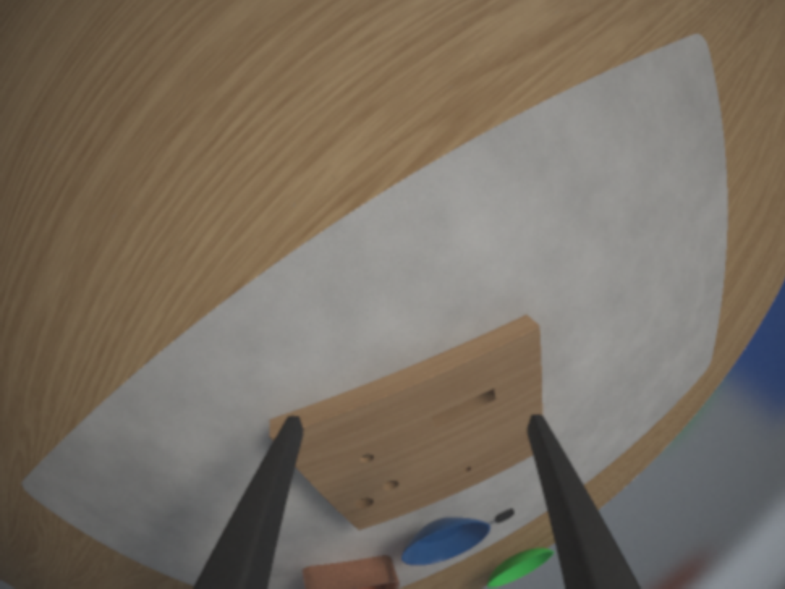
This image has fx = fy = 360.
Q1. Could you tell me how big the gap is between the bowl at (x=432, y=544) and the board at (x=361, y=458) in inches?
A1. 1.4

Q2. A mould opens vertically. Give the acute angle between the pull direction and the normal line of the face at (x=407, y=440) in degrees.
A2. 0

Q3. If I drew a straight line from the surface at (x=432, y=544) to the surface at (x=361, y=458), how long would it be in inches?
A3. 7.2

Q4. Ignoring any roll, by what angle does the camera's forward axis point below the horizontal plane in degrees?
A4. 60

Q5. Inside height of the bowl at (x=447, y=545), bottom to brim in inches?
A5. 0.7

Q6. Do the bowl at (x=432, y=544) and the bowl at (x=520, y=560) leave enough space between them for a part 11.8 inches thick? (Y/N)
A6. N.

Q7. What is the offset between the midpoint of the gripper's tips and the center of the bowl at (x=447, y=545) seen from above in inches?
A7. 8.8

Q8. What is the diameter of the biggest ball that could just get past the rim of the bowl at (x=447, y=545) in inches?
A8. 3.2

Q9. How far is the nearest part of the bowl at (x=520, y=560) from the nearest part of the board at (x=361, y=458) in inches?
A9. 11.2

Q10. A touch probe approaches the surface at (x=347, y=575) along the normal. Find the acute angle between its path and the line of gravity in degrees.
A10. 90

